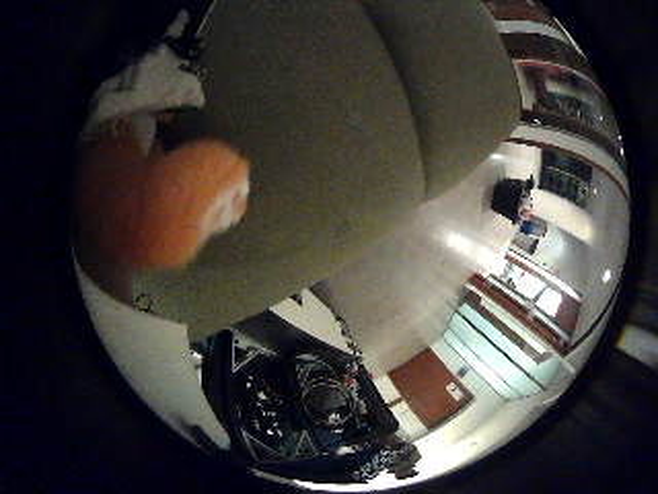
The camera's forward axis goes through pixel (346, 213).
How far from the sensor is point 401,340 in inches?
65.51

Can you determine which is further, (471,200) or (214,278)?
(471,200)

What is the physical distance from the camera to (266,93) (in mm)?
73

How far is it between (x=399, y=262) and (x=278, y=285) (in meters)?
0.934

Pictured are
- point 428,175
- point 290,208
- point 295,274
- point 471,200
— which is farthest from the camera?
point 471,200

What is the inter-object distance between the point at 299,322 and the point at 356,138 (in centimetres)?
44.8

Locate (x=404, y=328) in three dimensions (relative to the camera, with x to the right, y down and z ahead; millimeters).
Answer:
(658, 1379, 1470)

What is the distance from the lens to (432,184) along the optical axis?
6.26 inches

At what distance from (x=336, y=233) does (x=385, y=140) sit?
0.087 m

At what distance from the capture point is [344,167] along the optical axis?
11.2 cm

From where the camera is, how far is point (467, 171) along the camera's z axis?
185mm

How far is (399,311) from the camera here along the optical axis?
1.224 metres

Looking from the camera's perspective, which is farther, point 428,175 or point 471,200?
point 471,200

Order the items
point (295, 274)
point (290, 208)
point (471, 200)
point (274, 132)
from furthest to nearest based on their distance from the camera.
1. point (471, 200)
2. point (295, 274)
3. point (290, 208)
4. point (274, 132)

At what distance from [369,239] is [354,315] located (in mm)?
1096

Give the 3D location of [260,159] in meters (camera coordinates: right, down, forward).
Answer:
(-0.056, -0.033, 0.087)

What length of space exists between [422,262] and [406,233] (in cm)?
38.1

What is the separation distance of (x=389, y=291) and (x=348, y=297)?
0.334 metres

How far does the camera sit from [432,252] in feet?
3.453

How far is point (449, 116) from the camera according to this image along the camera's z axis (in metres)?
0.134

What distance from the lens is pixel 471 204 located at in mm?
1085

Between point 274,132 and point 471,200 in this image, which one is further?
point 471,200

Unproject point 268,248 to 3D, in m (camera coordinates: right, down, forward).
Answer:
(-0.062, 0.029, 0.109)
